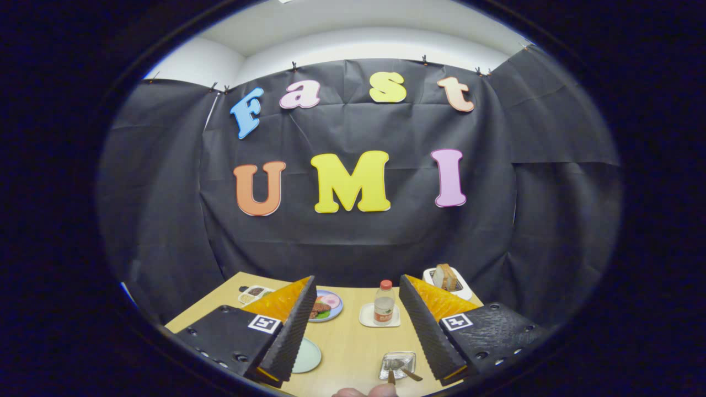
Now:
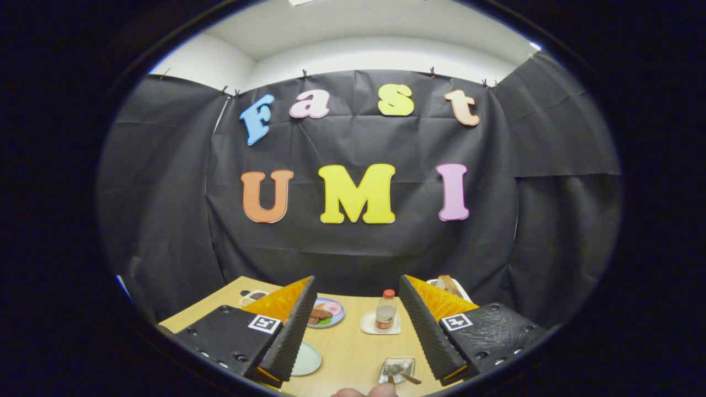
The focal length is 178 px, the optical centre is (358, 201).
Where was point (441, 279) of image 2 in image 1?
[440, 268]
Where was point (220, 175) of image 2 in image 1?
[213, 170]
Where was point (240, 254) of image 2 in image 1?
[237, 249]
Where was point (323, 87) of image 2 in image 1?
[313, 78]
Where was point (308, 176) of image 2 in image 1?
[300, 166]
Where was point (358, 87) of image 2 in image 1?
[348, 76]
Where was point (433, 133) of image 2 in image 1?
[427, 119]
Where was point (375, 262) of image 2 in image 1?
[372, 251]
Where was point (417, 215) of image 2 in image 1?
[413, 202]
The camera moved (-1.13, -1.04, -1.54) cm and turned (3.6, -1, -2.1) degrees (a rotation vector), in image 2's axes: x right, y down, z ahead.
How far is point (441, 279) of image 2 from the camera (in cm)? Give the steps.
In image 1: (440, 268)
Lens distortion: too large to triangulate
Estimated depth ~ 49.3 cm
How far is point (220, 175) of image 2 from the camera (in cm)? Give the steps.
In image 1: (213, 170)
Lens distortion: too large to triangulate
Estimated depth ~ 81.4 cm
